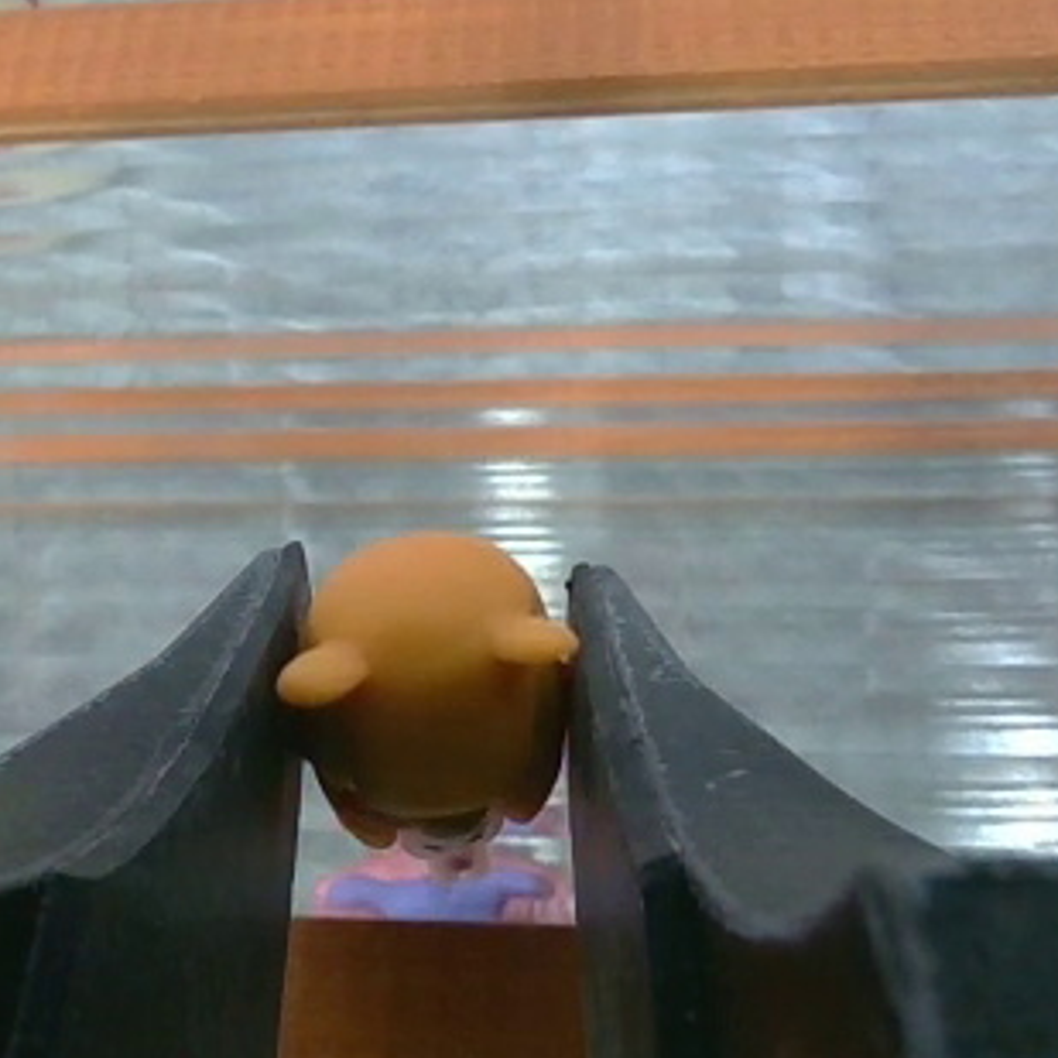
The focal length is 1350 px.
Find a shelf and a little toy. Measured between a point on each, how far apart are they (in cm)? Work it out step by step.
Shelf: at (508, 49), depth ≈ 18.1 cm
Little toy: at (429, 696), depth ≈ 11.9 cm
Gap in the image plane ≈ 7.6 cm
Depth gap = 18.1 - 11.9 = 6.2 cm
Distance = √(gap in the image plane² + depth gap²) = √(7.6² + 6.2²) = 9.8 cm
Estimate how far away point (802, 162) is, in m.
0.349
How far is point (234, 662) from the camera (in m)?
0.112
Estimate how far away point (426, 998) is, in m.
0.142
